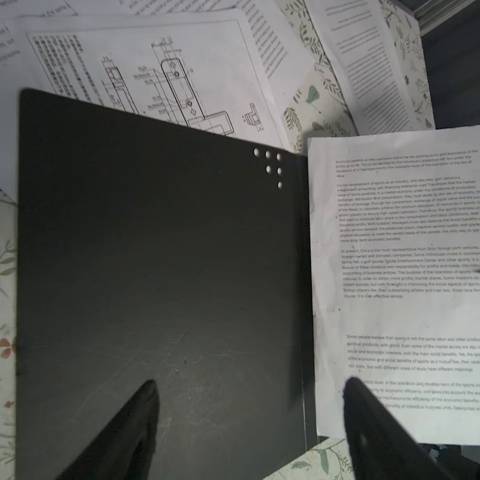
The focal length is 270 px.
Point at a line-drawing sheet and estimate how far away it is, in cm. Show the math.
Location: (157, 78)
Edge pixels: (18, 24), (267, 80)
Span in pixels = sqrt((267 - 18)^2 + (80 - 24)^2) = 255 px
Actual span ≈ 21.4 cm
Depth = focal length * actual span / span in pixels = 270 * 21.4 / 255 = 22.7 cm
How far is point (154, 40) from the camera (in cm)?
23.2
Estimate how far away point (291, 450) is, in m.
0.274
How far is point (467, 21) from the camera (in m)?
0.557
